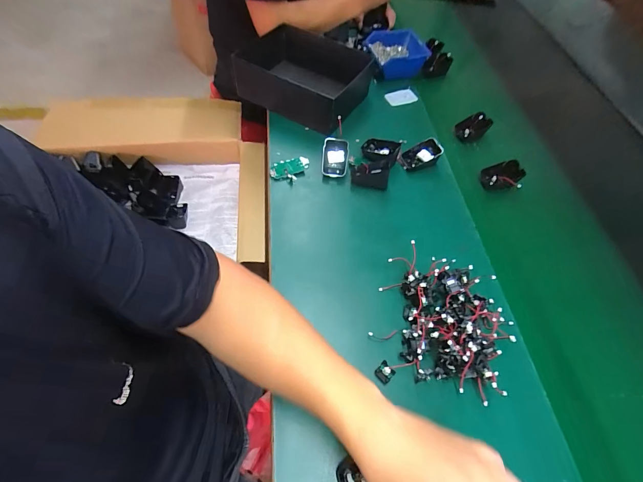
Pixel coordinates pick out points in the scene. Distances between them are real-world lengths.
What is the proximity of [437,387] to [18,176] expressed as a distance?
1.490 ft

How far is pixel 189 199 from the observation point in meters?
0.79

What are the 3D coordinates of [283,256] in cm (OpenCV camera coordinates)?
(-5.9, 2.4, 50.0)

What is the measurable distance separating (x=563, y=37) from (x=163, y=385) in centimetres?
153.8

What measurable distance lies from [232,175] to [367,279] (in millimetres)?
509

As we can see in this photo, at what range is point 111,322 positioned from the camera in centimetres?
27.0

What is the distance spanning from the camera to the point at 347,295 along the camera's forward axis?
47.6cm

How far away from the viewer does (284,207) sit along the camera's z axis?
54.4 cm

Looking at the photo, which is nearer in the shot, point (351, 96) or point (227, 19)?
point (351, 96)

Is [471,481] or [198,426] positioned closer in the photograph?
[471,481]

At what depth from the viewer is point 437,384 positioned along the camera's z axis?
1.344 feet

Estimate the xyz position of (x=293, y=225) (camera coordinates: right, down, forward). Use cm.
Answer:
(-4.6, -2.5, 52.4)

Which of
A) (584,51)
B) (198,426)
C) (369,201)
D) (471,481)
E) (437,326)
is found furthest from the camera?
(584,51)

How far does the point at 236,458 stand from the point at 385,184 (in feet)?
1.57

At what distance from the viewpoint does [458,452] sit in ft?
0.86

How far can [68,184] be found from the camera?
233 mm

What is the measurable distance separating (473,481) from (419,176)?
469 millimetres

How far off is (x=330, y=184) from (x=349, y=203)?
0.188 ft

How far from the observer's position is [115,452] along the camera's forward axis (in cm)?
26.6

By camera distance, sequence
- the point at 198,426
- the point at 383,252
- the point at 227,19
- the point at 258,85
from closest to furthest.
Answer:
the point at 198,426, the point at 383,252, the point at 258,85, the point at 227,19

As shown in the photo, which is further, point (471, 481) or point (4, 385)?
point (471, 481)

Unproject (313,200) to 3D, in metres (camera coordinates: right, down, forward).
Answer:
(-0.015, -0.070, 0.557)

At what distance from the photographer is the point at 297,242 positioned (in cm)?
51.3
